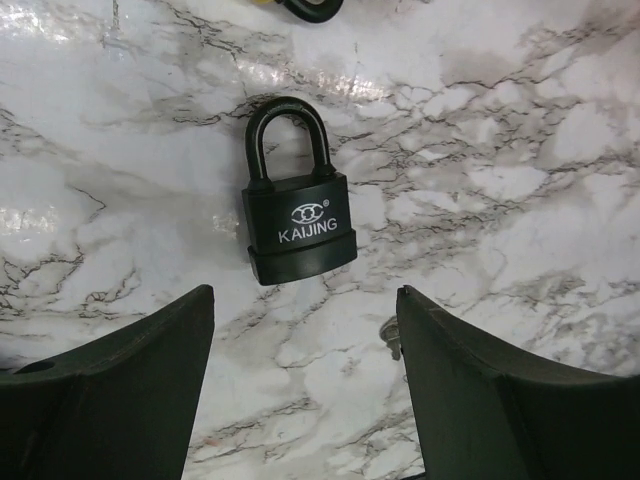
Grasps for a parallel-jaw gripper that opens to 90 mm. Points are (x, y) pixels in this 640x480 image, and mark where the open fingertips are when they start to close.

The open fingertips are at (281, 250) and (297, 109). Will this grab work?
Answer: No

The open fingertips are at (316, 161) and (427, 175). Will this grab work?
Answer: No

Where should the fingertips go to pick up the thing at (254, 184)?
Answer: [[217, 201], [352, 169]]

